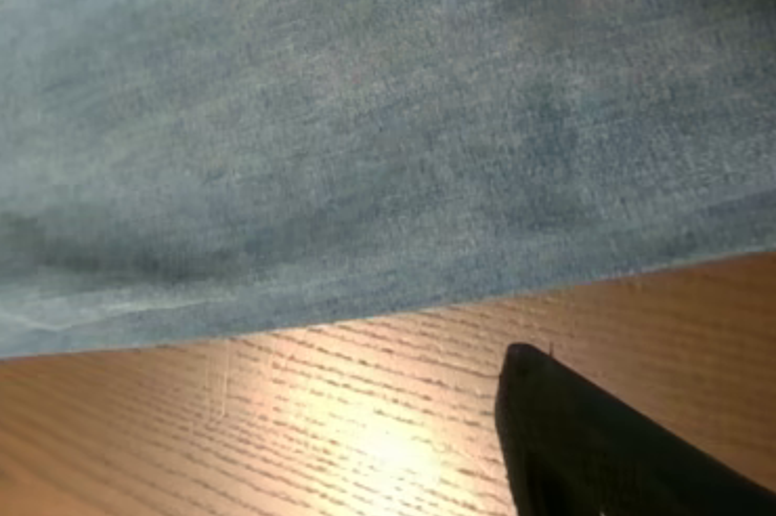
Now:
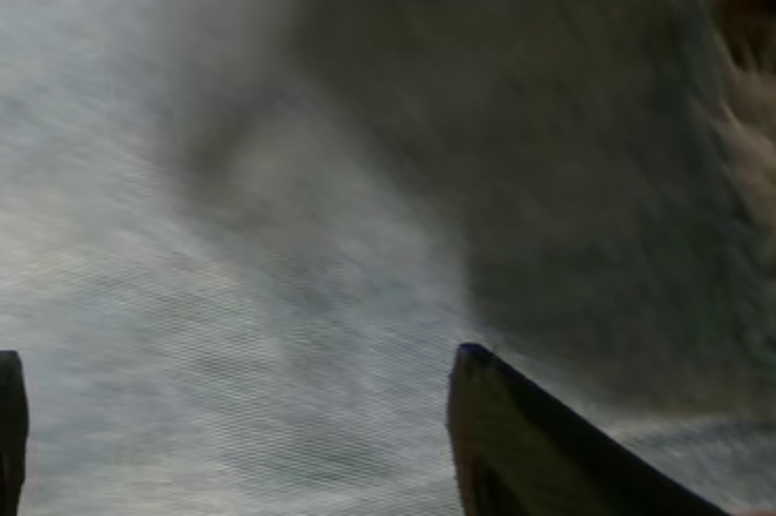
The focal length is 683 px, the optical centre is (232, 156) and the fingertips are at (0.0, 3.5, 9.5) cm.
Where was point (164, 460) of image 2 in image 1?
[435, 211]
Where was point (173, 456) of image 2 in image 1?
[441, 208]
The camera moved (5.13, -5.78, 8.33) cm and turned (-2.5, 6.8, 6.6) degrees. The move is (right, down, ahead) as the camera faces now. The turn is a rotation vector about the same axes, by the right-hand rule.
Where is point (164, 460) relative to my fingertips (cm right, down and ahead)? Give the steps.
Match in image 1: (435, 211)
Lens distortion: small
With the camera's turn undone = (435, 211) rotated by (2.5, -6.8, -6.6) degrees = (352, 162)
Disparity in y = 162 - 460 = -298 px
Pixels from centre = 162 - 156 = 6 px
Depth = (focal length * move down - pixels from centre * move ahead) / disparity = (683 * (-5.78) - 6 * 8.33) / (-298) = (-3947.74 - 49.98) / (-298) = -3997.72 / (-298) = 13.4 cm
Right of the camera = (x - centre x) * depth / focal length = (164 - 232) * 13.4 / 683 = -1.3 cm
Down from the camera = (y - centre y) * depth / focal length = (460 - 156) * 13.4 / 683 = 6.0 cm
From the fingertips = (right, down, depth) - fingertips = (-1.3, 6.0, 13.4) - (0.0, 3.5, 9.5) = (-1.3, 2.5, 3.9) cm
Is that point where the fingertips would close? no
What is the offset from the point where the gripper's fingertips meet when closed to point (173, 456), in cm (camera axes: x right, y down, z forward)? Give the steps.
Match in image 1: (441, 208)
Lens distortion: small
With the camera's turn undone = (441, 208) rotated by (2.5, -6.8, -6.6) degrees = (358, 158)
Disparity in y = 158 - 456 = -298 px
Pixels from centre = 158 - 156 = 2 px
Depth = (focal length * move down - pixels from centre * move ahead) / disparity = (683 * (-5.78) - 2 * 8.33) / (-298) = (-3947.74 - 16.66) / (-298) = -3964.4 / (-298) = 13.3 cm
Right of the camera = (x - centre x) * depth / focal length = (173 - 232) * 13.3 / 683 = -1.1 cm
Down from the camera = (y - centre y) * depth / focal length = (456 - 156) * 13.3 / 683 = 5.8 cm
From the fingertips = (right, down, depth) - fingertips = (-1.1, 5.8, 13.3) - (0.0, 3.5, 9.5) = (-1.1, 2.3, 3.8) cm
Is that point where the fingertips would close? no
